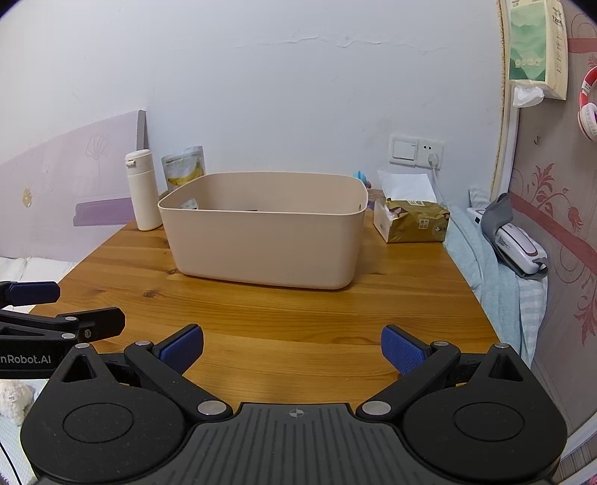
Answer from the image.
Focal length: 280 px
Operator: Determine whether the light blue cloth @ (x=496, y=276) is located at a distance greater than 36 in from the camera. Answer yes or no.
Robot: No.
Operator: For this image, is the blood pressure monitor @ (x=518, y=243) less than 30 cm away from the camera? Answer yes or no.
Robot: No.
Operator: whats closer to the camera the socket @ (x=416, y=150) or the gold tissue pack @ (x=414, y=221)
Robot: The gold tissue pack.
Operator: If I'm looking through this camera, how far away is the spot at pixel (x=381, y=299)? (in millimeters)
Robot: 368 mm.
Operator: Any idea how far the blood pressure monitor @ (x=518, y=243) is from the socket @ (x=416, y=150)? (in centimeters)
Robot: 41.4 cm.
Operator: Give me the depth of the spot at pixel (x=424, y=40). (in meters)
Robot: 0.557 m.
